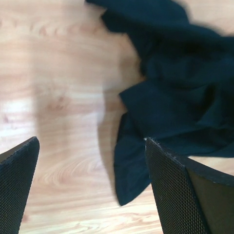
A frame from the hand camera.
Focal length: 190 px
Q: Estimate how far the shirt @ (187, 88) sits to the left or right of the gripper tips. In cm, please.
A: right by 12.1 cm
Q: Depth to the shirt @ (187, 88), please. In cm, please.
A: about 24.1 cm
